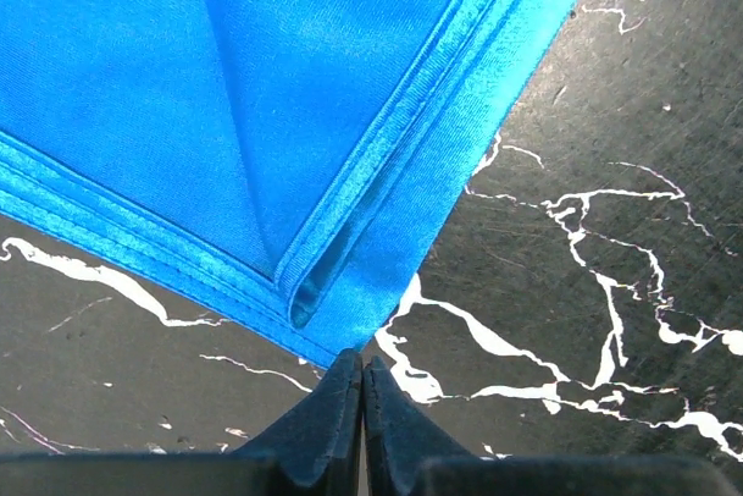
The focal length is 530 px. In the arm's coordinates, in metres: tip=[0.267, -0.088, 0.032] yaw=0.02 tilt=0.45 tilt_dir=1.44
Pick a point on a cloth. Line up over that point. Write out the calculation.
Cloth: pixel (237, 141)
Where the gripper would land: (359, 342)
Offset right in the picture: about -0.032 m
Offset up in the picture: about 0.058 m
Picture right, in the arm's axes = (cos(yaw), sin(yaw)) = (cos(0.02), sin(0.02)) = (1.000, 0.020)
Picture up, in the arm's axes = (-sin(yaw), cos(yaw)) = (-0.020, 1.000)
Move = offset right * picture right + offset up * picture up = -0.032 * (1.000, 0.020) + 0.058 * (-0.020, 1.000) = (-0.033, 0.057) m
New position = tip + move = (0.267, -0.088) + (-0.033, 0.057) = (0.234, -0.031) m
Distance to move = sqrt((-0.033)^2 + 0.057^2) = 0.066 m
Lined up before moving (within 0.02 m)? 0.066 >= 0.02, so no
